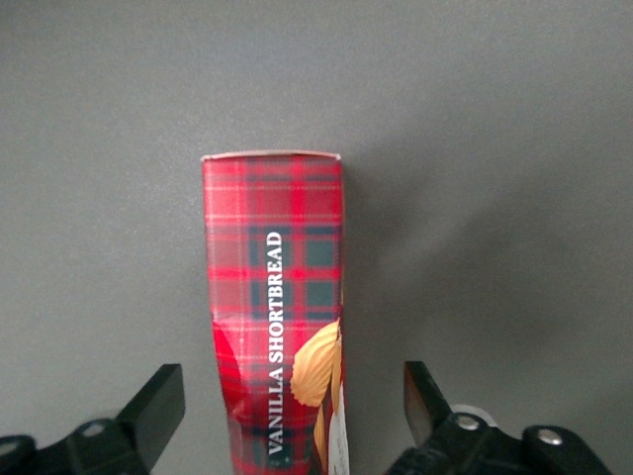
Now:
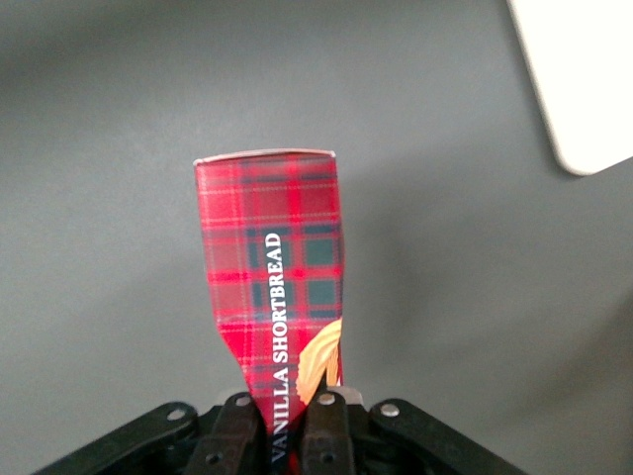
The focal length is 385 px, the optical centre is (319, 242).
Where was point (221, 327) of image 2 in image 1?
moved
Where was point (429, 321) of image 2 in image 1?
[608, 324]
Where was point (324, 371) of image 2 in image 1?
moved
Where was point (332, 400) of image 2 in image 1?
on the gripper
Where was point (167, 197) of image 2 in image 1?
[69, 181]
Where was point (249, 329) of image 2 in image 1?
moved
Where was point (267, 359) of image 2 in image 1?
moved
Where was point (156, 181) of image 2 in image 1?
[43, 155]
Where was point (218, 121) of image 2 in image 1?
[123, 15]
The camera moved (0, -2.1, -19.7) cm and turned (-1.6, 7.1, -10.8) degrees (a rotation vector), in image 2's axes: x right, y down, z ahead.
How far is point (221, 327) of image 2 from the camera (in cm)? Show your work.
Same point in image 1: it moved, so can't triangulate
Depth by eye: about 11.3 cm
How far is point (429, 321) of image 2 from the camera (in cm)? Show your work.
Same point in image 1: (608, 324)
Lens distortion: small
Corrected for the turn = (608, 324) rotated by (1.6, -7.1, 10.8) degrees = (521, 351)
Disparity in x = 521 - 429 = 92 px
Pixels from centre = 521 - 319 = 202 px
Depth = (focal length * move right - pixels from centre * move ahead) / disparity = (385 * 0 - 202 * (-19.7)) / 92 = (0 - (-3979.4)) / 92 = 3979.4 / 92 = 43.3 cm
